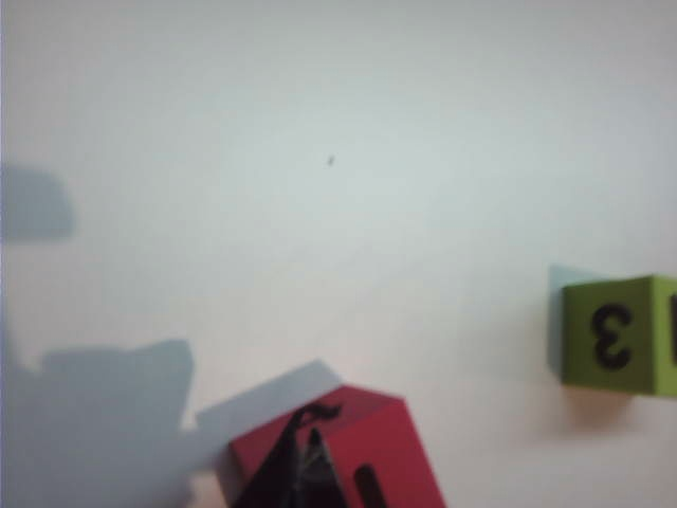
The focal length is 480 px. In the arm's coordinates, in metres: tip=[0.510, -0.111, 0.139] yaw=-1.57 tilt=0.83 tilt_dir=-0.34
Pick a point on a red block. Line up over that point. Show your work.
Red block: pixel (372, 433)
Going straight down, the gripper lands at: (236, 417)
Gap right in the image ≈ 0.033 m
Gap up in the image ≈ -0.002 m
Image right, in the arm's axes = (cos(yaw), sin(yaw)) = (cos(-1.57), sin(-1.57)) = (0.001, -1.000)
Image up, in the arm's axes = (-sin(yaw), cos(yaw)) = (1.000, 0.001)
Move = gap right × image right + gap up × image up = 0.033 × (0.001, -1.000) + (-0.002) × (1.000, 0.001) = (-0.002, -0.033) m
Goal = tip + move = (0.510, -0.111) + (-0.002, -0.033) = (0.508, -0.144) m
Length of the move = √((-0.002)² + (-0.033)²) = 0.033 m
Lined up before moving (within 0.02 m)? 0.033 ≥ 0.02, so no
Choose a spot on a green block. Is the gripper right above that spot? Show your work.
Green block: pixel (619, 336)
Going straight down, the gripper lands at: (236, 417)
Gap right in the image ≈ 0.159 m
Gap up in the image ≈ 0.035 m
Image right, in the arm's axes = (cos(yaw), sin(yaw)) = (cos(-1.57), sin(-1.57)) = (0.001, -1.000)
Image up, in the arm's axes = (-sin(yaw), cos(yaw)) = (1.000, 0.001)
Move = gap right × image right + gap up × image up = 0.159 × (0.001, -1.000) + 0.035 × (1.000, 0.001) = (0.035, -0.159) m
Goal = tip + move = (0.510, -0.111) + (0.035, -0.159) = (0.545, -0.270) m
Length of the move = √(0.035² + (-0.159)²) = 0.163 m
Lined up (within 0.02 m)? 0.163 ≥ 0.02, so no
